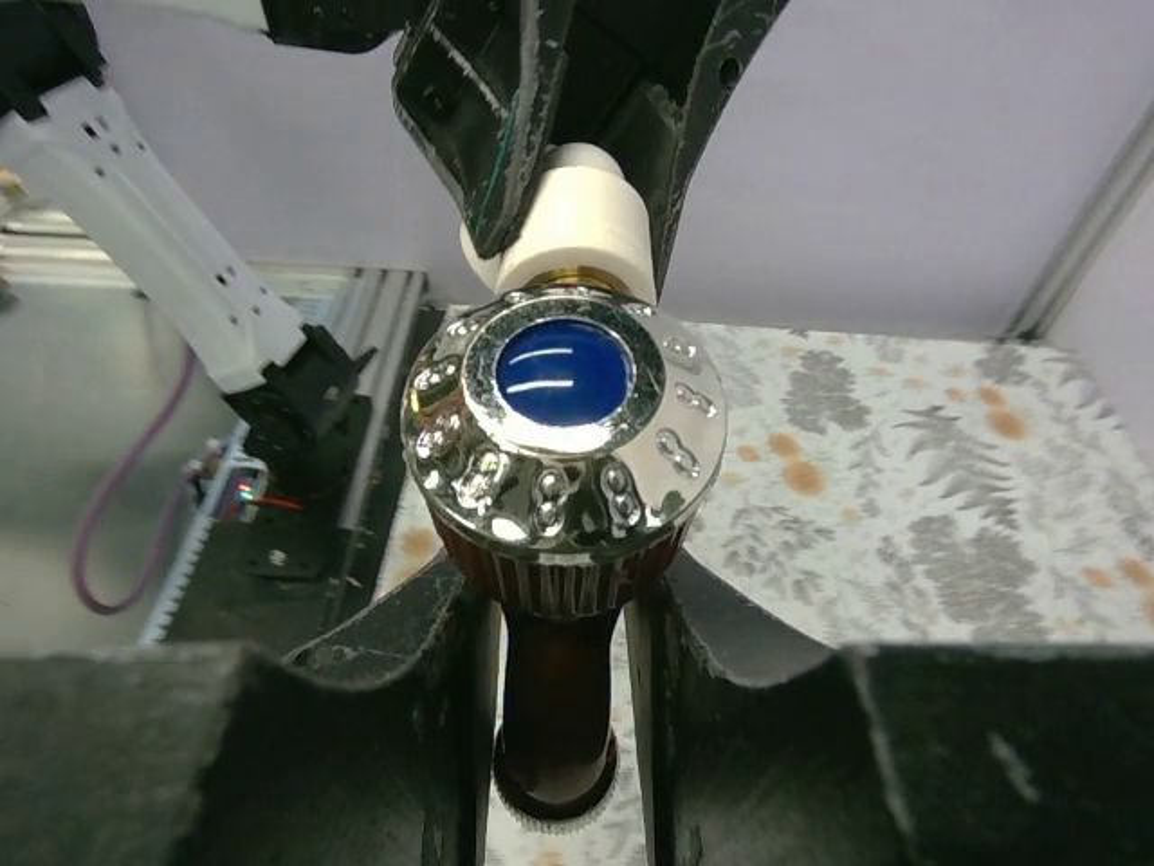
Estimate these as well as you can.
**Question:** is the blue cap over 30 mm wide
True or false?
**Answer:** false

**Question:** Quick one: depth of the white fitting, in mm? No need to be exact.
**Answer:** Depth: 156 mm.

